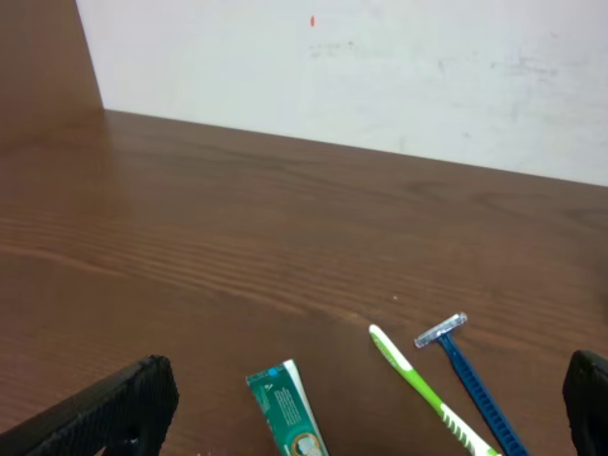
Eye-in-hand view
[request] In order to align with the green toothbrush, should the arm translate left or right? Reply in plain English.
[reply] Right.
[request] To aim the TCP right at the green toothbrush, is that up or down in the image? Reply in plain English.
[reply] Down from the camera's view.
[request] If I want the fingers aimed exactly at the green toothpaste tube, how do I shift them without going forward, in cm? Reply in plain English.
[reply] 5.3 cm left and 13.5 cm down, then it's aligned.
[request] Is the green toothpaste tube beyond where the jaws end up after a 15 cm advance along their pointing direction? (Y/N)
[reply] N
